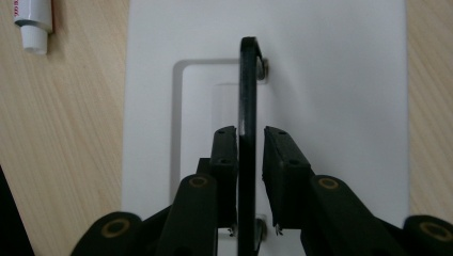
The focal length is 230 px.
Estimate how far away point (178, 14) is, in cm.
14.7
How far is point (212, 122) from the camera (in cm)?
15.8
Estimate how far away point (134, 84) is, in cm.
15.4
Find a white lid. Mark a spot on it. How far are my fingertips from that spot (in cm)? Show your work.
Where the fingertips would meet: pixel (244, 141), depth: about 11.2 cm
White lid: pixel (33, 33), depth: about 16.7 cm
Forward = object depth - fingertip depth = 16.7 - 11.2 = 5.5 cm
Right of the fingertips: about -14.8 cm
Down from the fingertips: about -7.5 cm
Distance = sqrt(forward^2 + right^2 + down^2) = sqrt(5.5^2 + (-14.8)^2 + (-7.5)^2) = 17.5 cm
